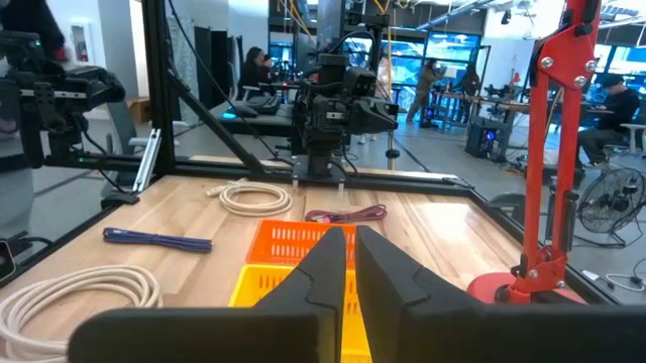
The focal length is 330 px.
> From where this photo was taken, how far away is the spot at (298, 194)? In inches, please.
28.3 in
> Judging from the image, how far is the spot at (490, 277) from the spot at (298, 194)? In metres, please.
0.412 m
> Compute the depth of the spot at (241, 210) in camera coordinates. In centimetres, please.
59.7 cm
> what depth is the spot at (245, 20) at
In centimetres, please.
461.9 cm
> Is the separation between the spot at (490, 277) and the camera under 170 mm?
No
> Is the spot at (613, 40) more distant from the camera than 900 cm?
No
